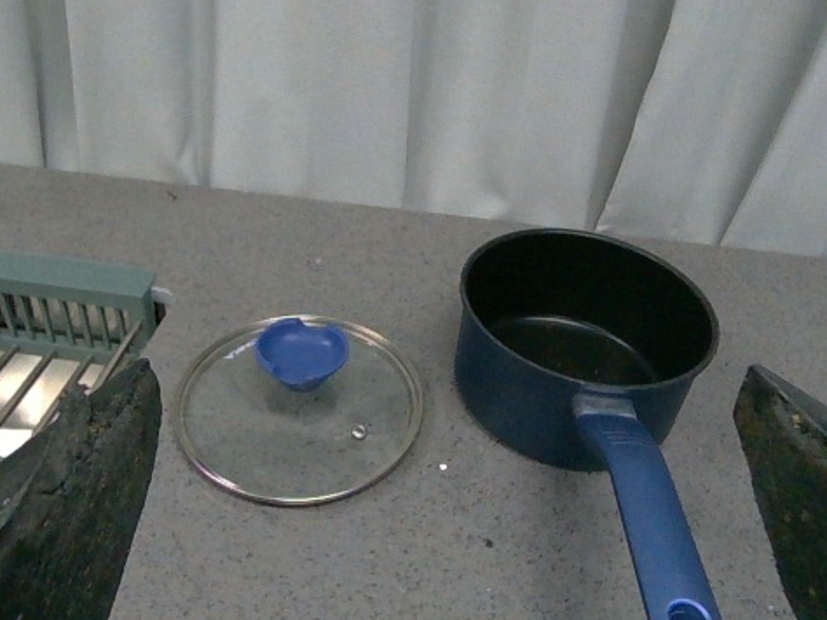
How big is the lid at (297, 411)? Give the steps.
Physical span ≈ 16.5 cm
Opposite edges: (177, 411), (421, 411)
Apparent span = 421 − 177 = 244 px
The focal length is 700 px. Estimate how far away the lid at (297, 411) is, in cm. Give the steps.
Depth = focal length × physical span / apparent span = 700 × 16.5 / 244 = 47.3 cm
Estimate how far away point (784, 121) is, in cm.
60.5
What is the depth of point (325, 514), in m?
0.410
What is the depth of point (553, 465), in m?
0.446
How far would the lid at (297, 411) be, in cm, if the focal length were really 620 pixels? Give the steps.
Depth = focal length × physical span / apparent span = 620 × 16.5 / 244 = 41.9 cm
